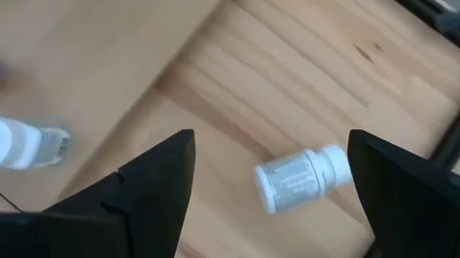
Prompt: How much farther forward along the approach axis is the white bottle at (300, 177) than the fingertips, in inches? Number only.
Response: 7.4

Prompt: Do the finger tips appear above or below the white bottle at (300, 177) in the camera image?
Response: above

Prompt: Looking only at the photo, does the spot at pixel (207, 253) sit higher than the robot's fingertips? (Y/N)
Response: N

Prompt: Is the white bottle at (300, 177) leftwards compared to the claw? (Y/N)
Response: N

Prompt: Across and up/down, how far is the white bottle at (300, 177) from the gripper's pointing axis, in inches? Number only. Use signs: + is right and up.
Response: 1.8, -5.9

